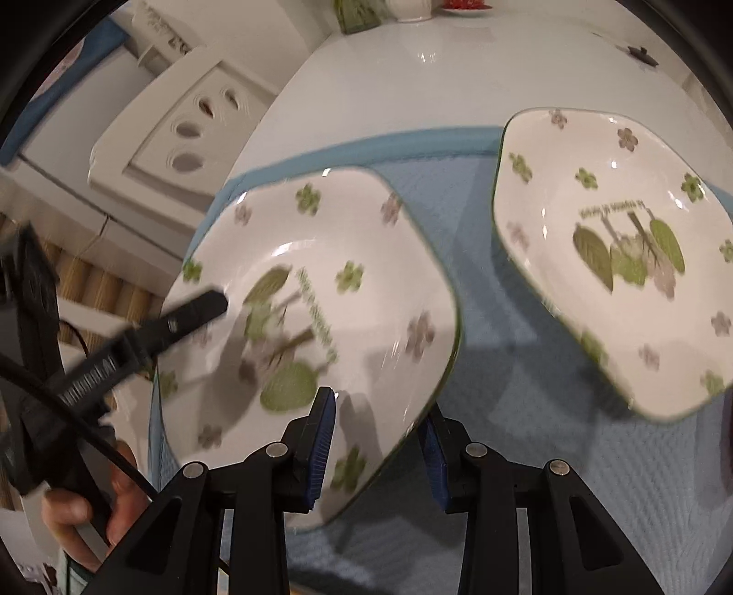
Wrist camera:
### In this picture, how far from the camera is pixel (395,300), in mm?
around 126 millimetres

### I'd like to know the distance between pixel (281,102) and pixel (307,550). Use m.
around 0.468 metres

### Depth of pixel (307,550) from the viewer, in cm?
around 11.2 centimetres

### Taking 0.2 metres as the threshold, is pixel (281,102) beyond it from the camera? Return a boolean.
true

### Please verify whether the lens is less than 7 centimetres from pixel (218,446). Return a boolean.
false

